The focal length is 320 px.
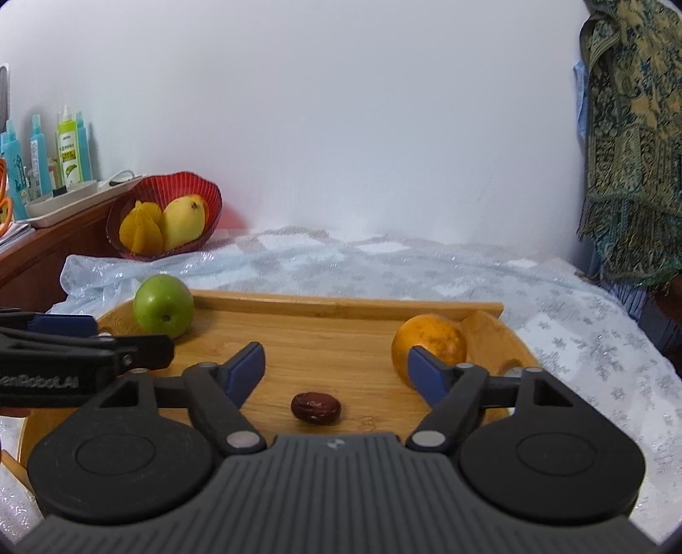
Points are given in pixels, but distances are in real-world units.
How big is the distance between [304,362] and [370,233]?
0.406 m

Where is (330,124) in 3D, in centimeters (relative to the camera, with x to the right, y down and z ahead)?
(-1.3, -26.8, 53.4)

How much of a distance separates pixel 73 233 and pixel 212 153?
320 mm

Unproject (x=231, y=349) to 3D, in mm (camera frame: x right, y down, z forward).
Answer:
(-90, 66, 254)

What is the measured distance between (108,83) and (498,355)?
0.914 meters

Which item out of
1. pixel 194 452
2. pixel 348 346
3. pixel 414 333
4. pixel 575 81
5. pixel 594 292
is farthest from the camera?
pixel 575 81

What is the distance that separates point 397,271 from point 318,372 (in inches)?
8.32

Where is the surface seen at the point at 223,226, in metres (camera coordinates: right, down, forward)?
(-0.248, -0.099, 0.653)

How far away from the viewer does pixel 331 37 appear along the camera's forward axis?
1.493 ft

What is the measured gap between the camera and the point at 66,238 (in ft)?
1.236

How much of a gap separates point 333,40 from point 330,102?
0.121m

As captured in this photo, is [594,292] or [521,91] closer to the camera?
[594,292]

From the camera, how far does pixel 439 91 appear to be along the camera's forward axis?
47.7 centimetres

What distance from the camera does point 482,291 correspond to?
35.8 cm

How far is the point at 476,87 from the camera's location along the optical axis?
0.460 metres

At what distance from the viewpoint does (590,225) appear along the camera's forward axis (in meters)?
0.426

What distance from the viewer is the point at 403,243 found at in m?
0.545

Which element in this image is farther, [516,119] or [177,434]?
[516,119]

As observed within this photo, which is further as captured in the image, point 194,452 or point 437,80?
point 437,80

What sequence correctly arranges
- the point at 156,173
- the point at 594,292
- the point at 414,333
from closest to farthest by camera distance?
the point at 414,333 < the point at 594,292 < the point at 156,173

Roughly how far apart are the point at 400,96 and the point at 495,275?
345mm

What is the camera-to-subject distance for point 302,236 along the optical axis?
562 mm

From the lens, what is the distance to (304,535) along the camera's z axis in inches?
1.33
